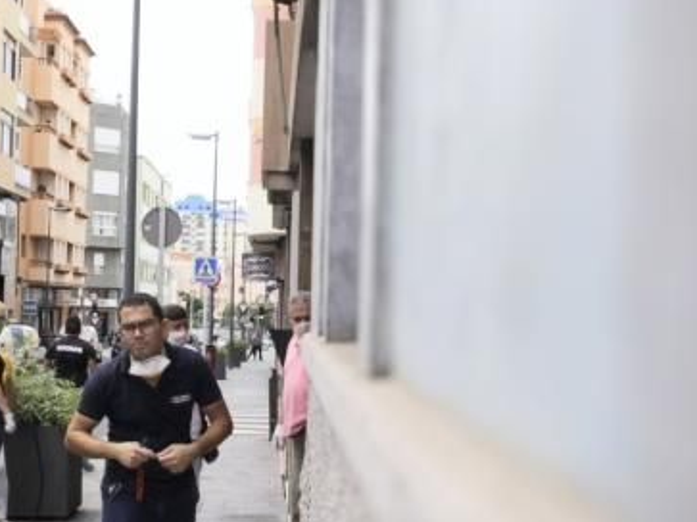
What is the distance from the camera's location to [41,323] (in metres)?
66.8

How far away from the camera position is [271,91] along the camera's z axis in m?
11.4

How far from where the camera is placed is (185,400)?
235 inches

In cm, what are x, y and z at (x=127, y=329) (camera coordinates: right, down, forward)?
(-103, 32, 592)

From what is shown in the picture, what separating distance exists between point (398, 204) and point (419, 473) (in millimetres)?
977

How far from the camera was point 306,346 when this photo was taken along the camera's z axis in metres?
3.88

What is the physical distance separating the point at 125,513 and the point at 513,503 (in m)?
4.87

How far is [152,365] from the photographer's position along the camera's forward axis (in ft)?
19.3

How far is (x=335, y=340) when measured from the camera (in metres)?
3.30

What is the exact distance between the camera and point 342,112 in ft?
10.2

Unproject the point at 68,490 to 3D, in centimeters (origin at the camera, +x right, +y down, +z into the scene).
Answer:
(-251, 205, 1129)

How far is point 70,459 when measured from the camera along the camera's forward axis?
36.9 ft

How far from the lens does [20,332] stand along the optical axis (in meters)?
11.7

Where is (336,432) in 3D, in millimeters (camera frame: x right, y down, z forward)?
(-23, 304, 2265)
